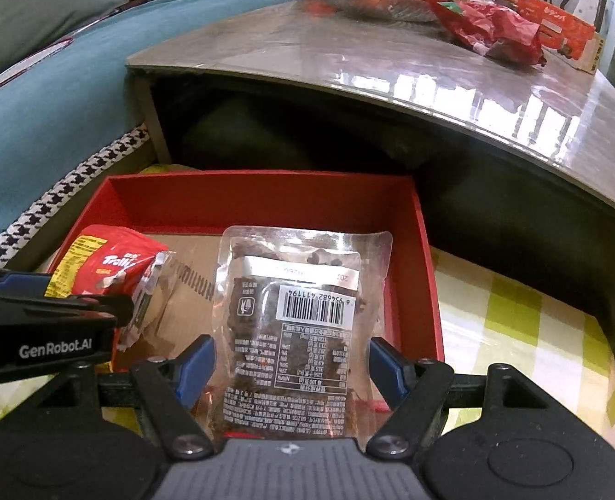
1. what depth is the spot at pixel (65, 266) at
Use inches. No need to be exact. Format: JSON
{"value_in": 7}
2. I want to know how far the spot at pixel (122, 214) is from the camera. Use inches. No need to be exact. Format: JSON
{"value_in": 12}
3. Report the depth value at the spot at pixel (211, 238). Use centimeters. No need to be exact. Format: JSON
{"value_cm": 32}
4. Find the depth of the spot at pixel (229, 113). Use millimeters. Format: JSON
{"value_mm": 308}
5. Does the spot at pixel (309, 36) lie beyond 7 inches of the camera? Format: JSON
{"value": true}
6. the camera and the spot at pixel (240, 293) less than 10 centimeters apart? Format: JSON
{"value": false}
